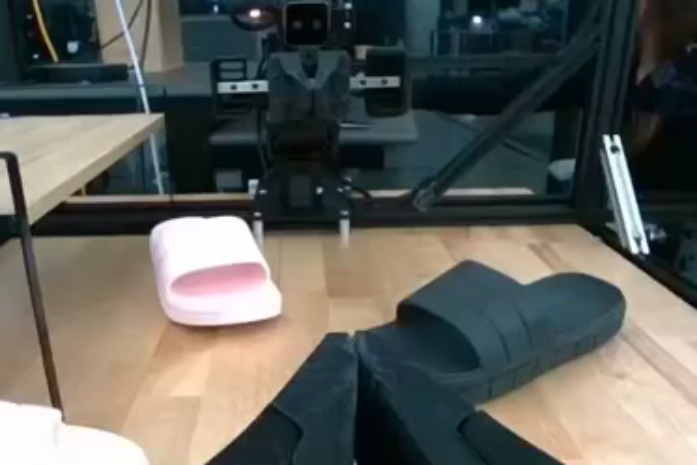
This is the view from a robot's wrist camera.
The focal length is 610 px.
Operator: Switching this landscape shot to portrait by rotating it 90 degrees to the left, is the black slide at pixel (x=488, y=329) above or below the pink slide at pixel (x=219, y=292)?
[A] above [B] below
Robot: [A] above
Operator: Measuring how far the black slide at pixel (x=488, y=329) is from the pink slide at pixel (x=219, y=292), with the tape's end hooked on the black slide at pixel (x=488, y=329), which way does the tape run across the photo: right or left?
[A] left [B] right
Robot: [A] left
